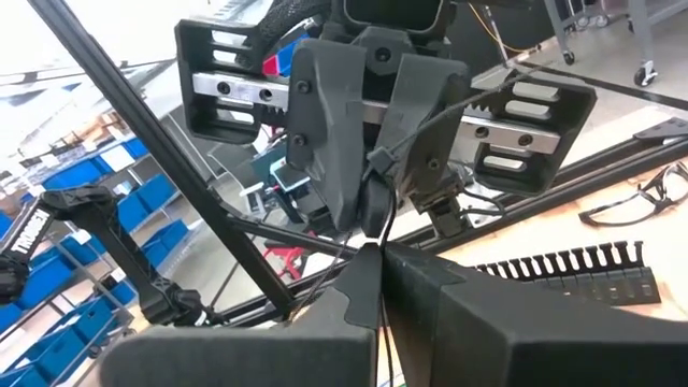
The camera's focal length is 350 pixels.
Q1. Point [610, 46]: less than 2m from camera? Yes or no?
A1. No.

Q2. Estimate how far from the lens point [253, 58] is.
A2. About 0.16m.

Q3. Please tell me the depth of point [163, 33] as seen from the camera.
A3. About 4.07m.

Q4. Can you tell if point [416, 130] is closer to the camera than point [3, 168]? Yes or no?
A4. Yes.

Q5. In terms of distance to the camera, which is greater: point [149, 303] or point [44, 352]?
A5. Point [44, 352].

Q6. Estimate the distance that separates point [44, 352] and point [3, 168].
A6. About 1.86m.

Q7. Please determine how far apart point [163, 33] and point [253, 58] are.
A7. About 4.80m.

